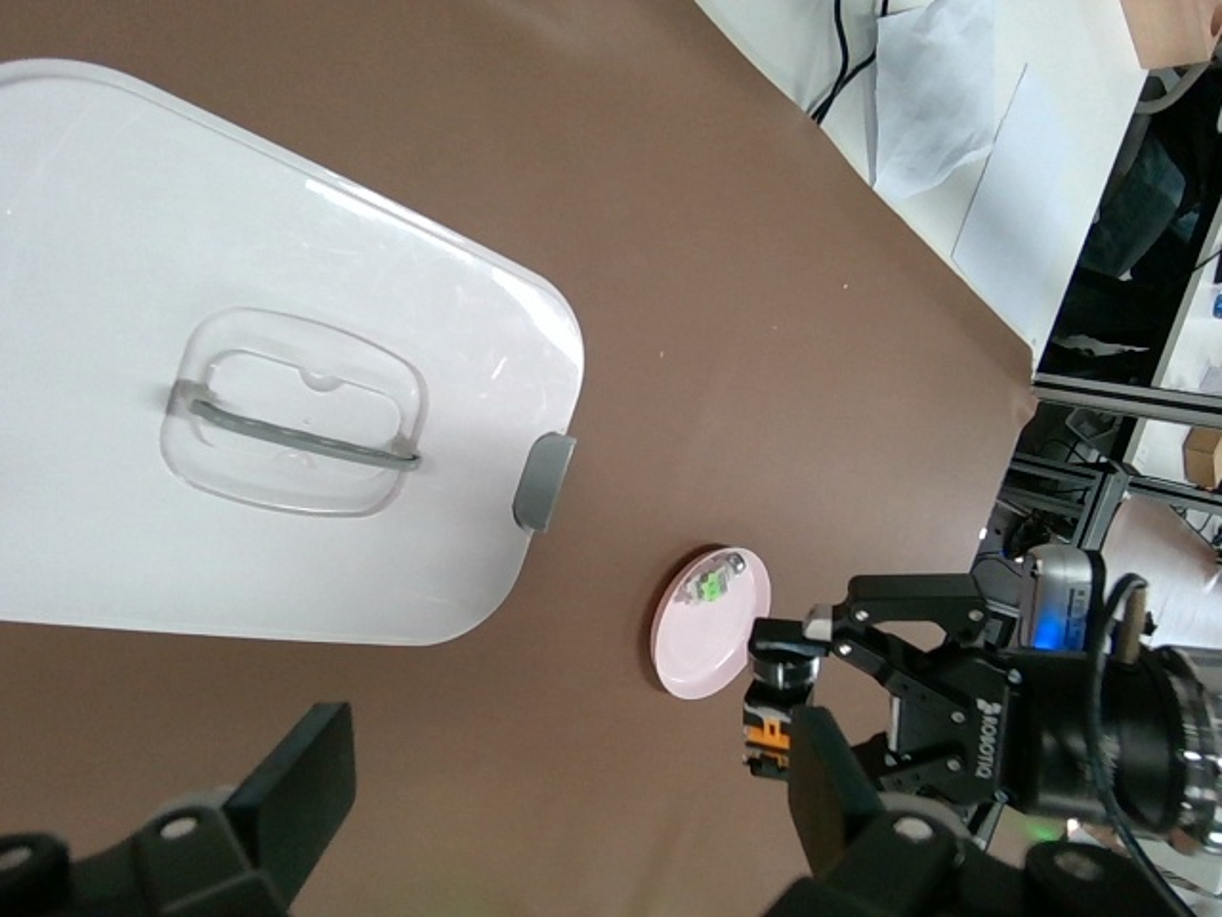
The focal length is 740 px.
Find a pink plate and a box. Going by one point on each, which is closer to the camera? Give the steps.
Pink plate: pixel (690, 640), depth: about 82.8 cm
Box: pixel (115, 211), depth: about 30.4 cm
Compare the depths: 30.4 < 82.8
Answer: box
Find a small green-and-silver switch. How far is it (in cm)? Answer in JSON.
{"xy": [716, 583], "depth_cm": 82.2}
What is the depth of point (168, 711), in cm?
51.2
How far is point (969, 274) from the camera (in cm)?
104.1
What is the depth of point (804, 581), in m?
0.96
